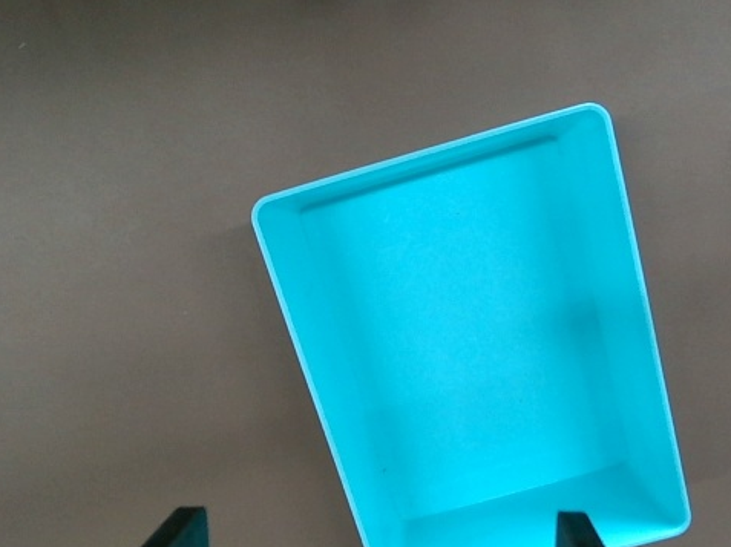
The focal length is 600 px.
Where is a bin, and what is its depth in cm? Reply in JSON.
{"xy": [469, 353], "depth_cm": 50.9}
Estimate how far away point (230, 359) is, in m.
0.507
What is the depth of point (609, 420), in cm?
52.1
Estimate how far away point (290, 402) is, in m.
0.516
